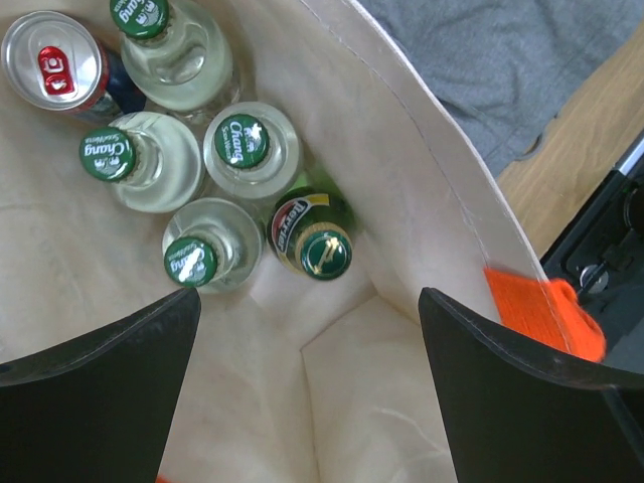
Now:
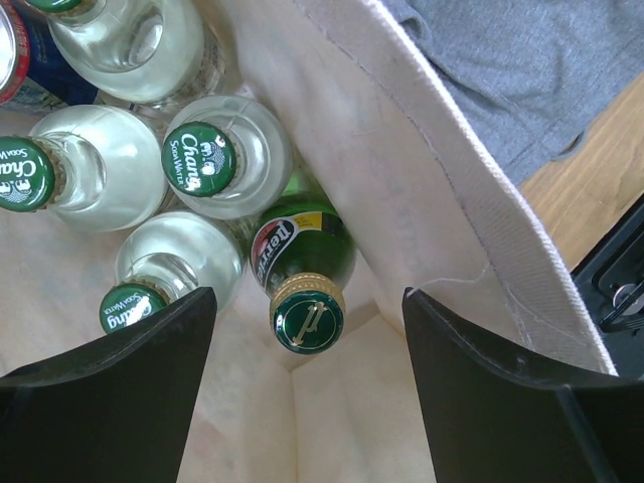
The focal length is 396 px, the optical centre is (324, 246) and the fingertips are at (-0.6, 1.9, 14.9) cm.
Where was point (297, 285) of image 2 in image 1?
[316, 228]
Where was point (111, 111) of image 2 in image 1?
[162, 115]
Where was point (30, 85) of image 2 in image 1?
[105, 96]
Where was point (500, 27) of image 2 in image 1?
[465, 52]
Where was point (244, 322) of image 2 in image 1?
[258, 305]
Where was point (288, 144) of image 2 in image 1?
[299, 141]
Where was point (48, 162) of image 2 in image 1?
[131, 145]
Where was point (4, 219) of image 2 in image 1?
[78, 201]
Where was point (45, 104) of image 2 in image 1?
[111, 112]
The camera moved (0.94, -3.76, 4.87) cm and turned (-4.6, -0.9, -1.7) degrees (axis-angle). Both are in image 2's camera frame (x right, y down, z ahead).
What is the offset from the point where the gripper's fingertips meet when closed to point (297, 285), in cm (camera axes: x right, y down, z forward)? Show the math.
Match in image 1: (316, 228)
Lens distortion: small
Without the rotation = (316, 228) rotated by (4.6, 0.9, 1.7) degrees = (323, 196)
Parallax in y = 196 - 285 = -89 px
Pixels from centre = 196 - 246 = -50 px
Depth = (focal length × move down - pixels from centre × move ahead) / parallax = (396 × (-3.76) - (-50) × 4.87) / (-89) = (-1488.96 - (-243.5)) / (-89) = -1245.46 / (-89) = 14.0 cm
Right of the camera = (x - centre x) × depth / focal length = (297 - 324) × 14.0 / 396 = -1.0 cm
Down from the camera = (y - centre y) × depth / focal length = (285 - 246) × 14.0 / 396 = 1.4 cm
Offset = (right, down, depth) - fingertips = (-1.0, 1.4, 14.0) - (-0.6, 1.9, 14.9) = (-0.4, -0.5, -0.9) cm
Between the fingers? maybe
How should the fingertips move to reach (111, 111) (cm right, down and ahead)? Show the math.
Match in image 1: (162, 115)
Lens distortion: small
Without the rotation = (162, 115) rotated by (4.6, 0.9, 1.7) degrees = (169, 75)
Parallax in x = 169 - 111 = 58 px
Pixels from centre = 169 - 324 = -155 px
Depth = (focal length × move right - pixels from centre × move ahead) / parallax = (396 × 0.94 - (-155) × 4.87) / 58 = (372.24 - (-754.85)) / 58 = 1127.09 / 58 = 19.4 cm
Right of the camera ≈ -10.6 cm
Down from the camera ≈ -6.7 cm
Offset = (right, down, depth) - fingertips = (-10.6, -6.7, 19.4) - (-0.6, 1.9, 14.9) = (-10.0, -8.6, 4.5) cm
Between the fingers? no
